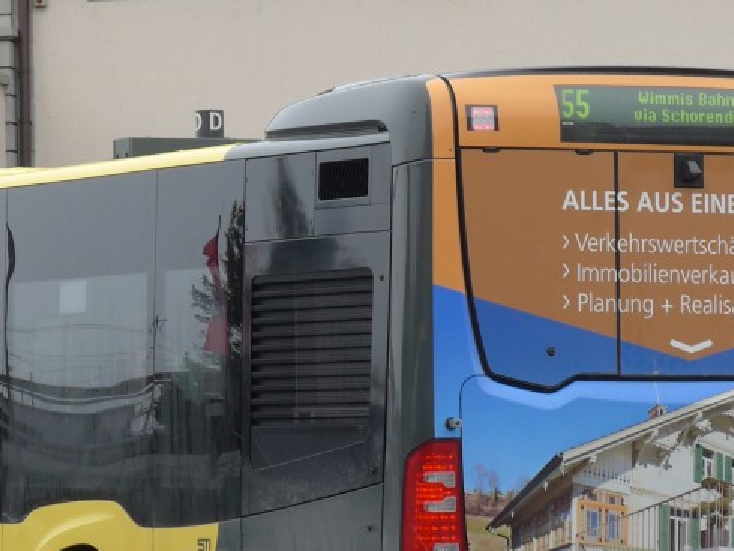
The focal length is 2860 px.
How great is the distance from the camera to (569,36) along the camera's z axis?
29.8 metres

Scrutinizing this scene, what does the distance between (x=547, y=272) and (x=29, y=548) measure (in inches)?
130

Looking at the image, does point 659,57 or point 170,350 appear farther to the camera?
point 659,57

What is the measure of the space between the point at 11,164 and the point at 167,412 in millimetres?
18743

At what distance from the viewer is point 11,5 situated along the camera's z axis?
1210 inches

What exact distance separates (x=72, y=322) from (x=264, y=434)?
5.36 ft

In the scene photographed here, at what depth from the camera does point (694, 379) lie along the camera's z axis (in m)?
11.2

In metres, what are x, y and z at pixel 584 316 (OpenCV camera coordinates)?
(0.84, 0.16, 11.04)

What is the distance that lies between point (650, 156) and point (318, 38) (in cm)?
1917

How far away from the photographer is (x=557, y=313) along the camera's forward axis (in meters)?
11.0

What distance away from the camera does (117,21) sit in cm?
3068

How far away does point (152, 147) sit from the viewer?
13.7 metres

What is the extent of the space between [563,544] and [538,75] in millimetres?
1823

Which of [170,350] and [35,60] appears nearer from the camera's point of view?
[170,350]

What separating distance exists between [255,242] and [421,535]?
5.10 ft

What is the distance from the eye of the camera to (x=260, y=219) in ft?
37.9

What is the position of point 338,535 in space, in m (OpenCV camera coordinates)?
(-0.11, 1.00, 11.04)

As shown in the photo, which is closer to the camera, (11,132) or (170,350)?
(170,350)

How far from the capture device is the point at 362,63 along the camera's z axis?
1185 inches

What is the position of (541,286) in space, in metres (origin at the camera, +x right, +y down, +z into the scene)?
(0.67, 0.04, 10.96)

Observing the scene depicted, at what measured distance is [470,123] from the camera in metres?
10.9
